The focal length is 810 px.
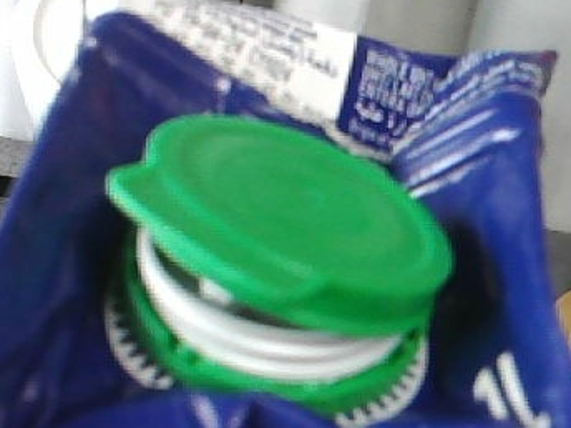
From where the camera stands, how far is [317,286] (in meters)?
0.066

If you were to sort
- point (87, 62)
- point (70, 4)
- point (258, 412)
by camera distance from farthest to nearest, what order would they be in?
1. point (70, 4)
2. point (87, 62)
3. point (258, 412)

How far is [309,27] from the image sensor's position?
99 millimetres

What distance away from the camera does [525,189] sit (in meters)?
0.075

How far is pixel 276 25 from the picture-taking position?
0.098m

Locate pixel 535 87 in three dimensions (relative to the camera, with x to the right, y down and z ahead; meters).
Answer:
(0.026, -0.013, 0.085)

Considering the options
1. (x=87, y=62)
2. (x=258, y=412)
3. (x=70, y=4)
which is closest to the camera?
(x=258, y=412)

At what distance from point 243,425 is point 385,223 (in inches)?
1.02

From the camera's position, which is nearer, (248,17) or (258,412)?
(258,412)

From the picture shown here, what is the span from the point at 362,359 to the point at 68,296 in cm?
2.5

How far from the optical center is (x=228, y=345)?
67mm

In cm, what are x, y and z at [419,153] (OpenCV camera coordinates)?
(1.5, -0.7, 9.2)

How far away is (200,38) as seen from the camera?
9.6 centimetres

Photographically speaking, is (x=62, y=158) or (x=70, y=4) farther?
(x=70, y=4)

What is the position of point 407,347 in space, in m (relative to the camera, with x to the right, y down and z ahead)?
(0.011, 0.012, 0.073)

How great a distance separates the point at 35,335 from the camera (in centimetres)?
6.2

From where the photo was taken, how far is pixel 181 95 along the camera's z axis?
91 millimetres

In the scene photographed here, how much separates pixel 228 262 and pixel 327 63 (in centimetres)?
4.0

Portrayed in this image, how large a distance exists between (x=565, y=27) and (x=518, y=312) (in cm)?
47.3

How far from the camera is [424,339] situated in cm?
7.5
